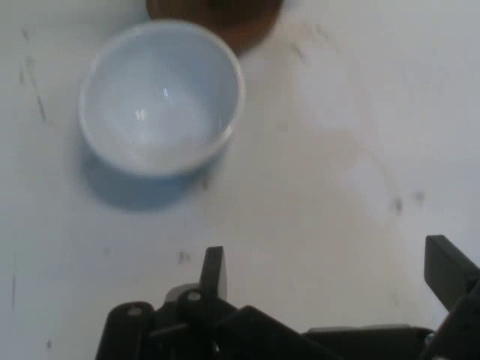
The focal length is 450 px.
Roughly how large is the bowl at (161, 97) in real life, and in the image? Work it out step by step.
Physical size ≈ 14.6 cm
Opposite edges: (125, 171), (198, 26)
Apparent size = √((198 − 125)² + (171 − 26)²) = 162 px
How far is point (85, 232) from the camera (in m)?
0.426
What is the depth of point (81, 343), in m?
0.392
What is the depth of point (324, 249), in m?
0.401
